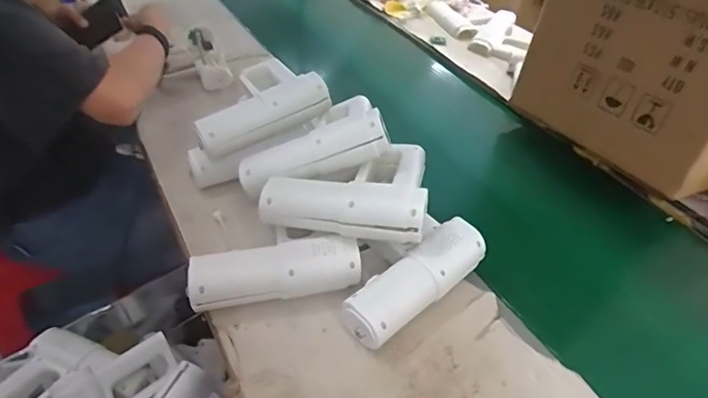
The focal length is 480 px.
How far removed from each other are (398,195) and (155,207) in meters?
0.57

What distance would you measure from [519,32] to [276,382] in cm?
122.5

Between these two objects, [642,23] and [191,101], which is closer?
[642,23]

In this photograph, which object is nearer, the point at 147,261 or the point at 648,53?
the point at 648,53

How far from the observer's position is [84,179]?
931 mm

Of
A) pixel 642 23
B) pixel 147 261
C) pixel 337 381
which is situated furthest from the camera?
pixel 147 261

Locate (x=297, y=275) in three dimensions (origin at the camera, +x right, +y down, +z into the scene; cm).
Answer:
(-6.9, 9.3, 58.8)

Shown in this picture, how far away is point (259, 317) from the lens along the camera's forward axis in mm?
596

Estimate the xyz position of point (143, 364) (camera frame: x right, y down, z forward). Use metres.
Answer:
(-0.359, 0.281, 0.822)

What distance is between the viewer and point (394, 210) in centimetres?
59.3

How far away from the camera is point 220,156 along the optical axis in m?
0.73

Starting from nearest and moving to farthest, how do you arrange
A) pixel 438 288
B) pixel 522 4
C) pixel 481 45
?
1. pixel 438 288
2. pixel 481 45
3. pixel 522 4

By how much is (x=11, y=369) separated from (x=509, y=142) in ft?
3.54

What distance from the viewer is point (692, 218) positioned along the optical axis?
2.643 ft

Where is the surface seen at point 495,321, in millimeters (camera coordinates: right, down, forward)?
(177, 154, 604)

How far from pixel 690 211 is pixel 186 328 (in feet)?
3.53

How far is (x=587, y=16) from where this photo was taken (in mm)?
818

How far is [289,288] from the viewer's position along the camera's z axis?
1.953 ft

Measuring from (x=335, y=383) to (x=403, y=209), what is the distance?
0.707ft

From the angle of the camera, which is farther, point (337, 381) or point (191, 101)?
point (191, 101)

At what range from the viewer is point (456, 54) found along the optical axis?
130.1 cm

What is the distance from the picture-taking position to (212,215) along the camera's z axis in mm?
712

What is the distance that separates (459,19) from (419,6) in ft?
0.48
